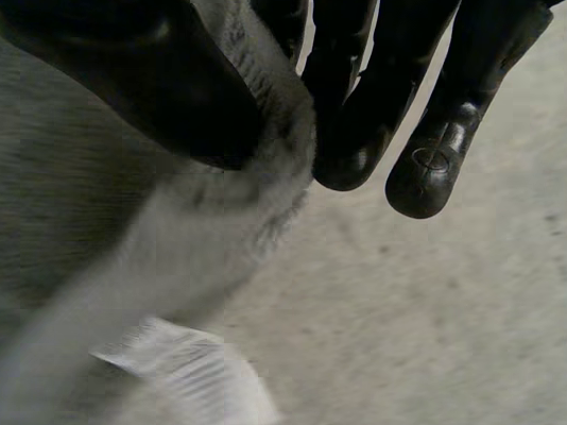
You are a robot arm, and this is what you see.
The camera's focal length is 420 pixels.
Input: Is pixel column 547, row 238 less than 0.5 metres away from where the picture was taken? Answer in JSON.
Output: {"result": false}
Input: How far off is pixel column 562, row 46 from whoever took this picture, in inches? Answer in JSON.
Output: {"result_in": 26.1}
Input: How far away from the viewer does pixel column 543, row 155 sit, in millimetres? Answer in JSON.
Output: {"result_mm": 628}
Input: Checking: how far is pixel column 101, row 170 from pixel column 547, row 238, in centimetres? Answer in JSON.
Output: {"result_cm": 62.8}
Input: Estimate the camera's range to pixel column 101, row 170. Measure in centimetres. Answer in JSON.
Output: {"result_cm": 52.1}
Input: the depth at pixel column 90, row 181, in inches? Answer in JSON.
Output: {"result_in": 20.4}
